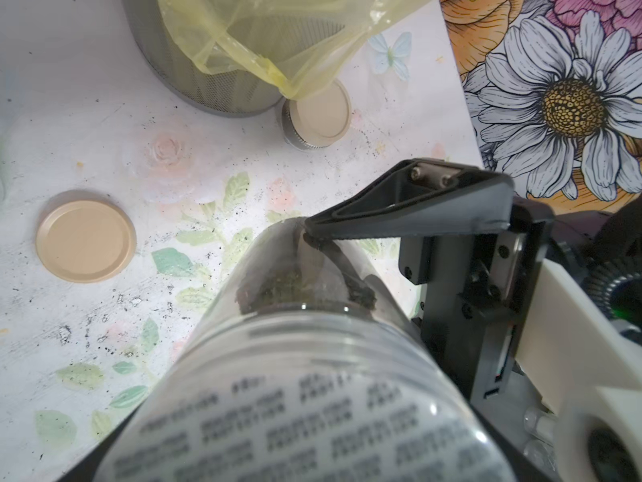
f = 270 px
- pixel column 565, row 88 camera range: 49.8 cm
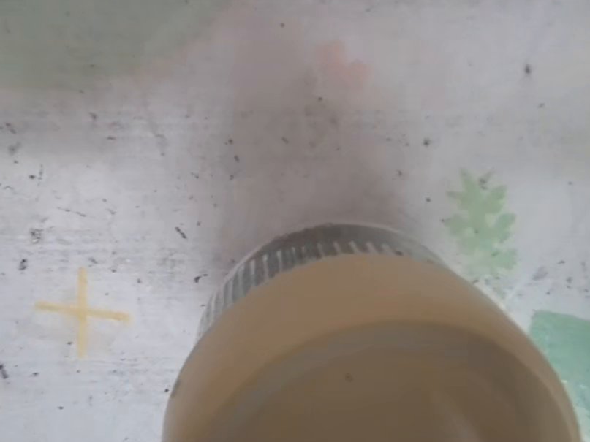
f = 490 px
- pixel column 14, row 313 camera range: 17.1 cm
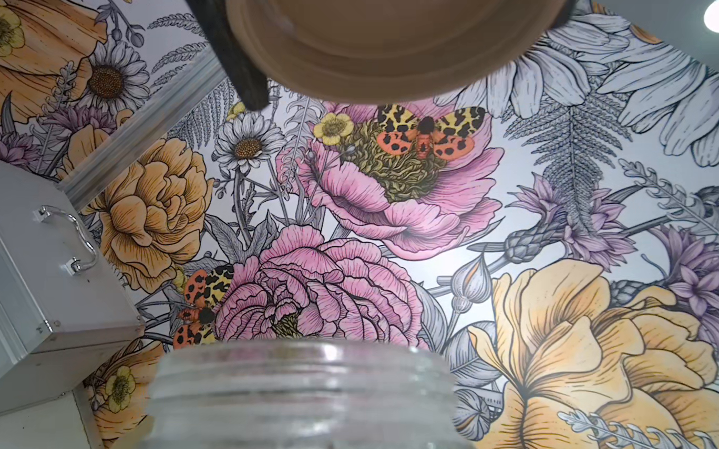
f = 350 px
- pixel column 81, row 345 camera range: 34.7 cm
